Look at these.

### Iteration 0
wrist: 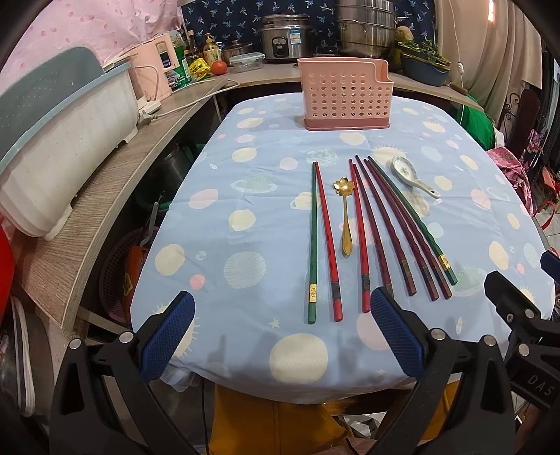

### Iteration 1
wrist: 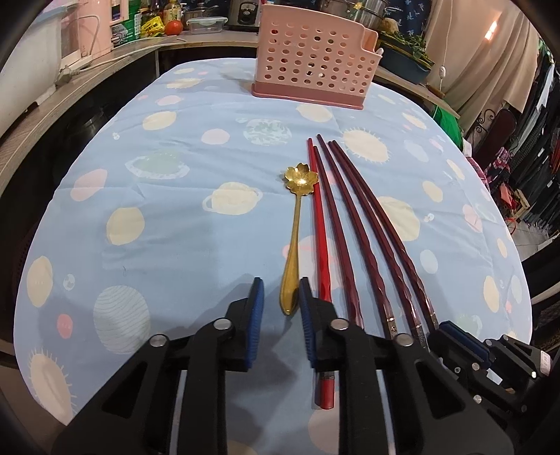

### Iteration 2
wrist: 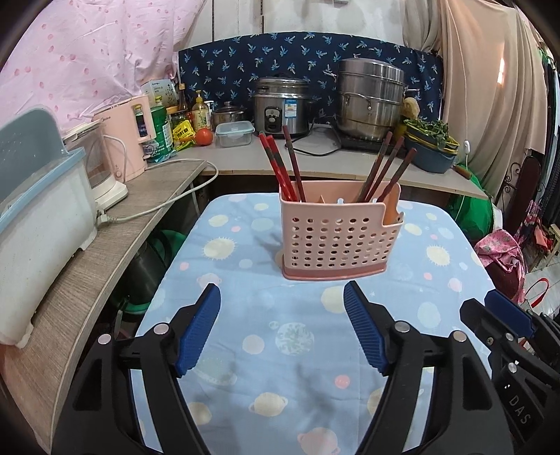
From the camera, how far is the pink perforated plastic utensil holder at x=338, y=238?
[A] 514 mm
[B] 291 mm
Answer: B
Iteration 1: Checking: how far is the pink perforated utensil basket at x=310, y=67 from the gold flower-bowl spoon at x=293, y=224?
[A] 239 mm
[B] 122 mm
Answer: A
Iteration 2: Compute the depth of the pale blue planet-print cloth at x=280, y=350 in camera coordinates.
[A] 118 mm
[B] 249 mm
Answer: B
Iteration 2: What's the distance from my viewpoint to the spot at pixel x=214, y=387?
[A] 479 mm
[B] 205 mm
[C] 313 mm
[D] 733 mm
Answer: B
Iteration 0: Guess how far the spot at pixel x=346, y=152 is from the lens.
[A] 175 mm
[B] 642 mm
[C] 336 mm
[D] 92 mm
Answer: C
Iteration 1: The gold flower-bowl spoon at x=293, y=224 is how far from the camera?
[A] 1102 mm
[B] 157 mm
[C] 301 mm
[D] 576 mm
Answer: B
